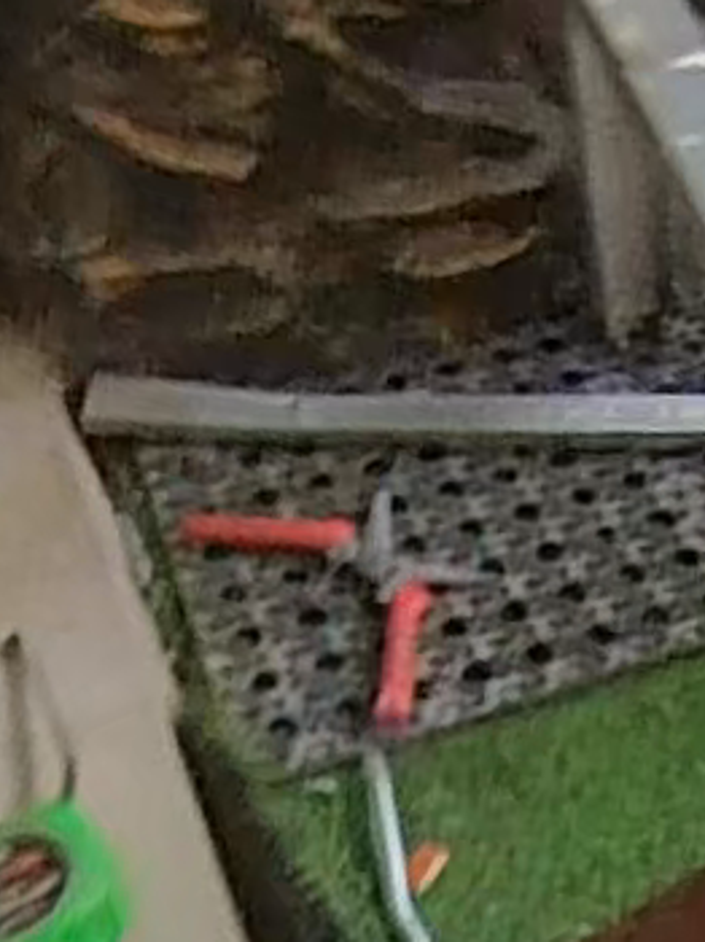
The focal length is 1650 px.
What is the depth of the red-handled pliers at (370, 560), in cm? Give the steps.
Edges: (188, 513), (406, 727)
Actual span parallel to the image plane ≈ 17.1 cm
Span in the image = √((406 - 188)² + (727 - 513)²) = 305 px
Depth = focal length · actual span / span in the image = 1650 · 17.1 / 305 = 92.5 cm
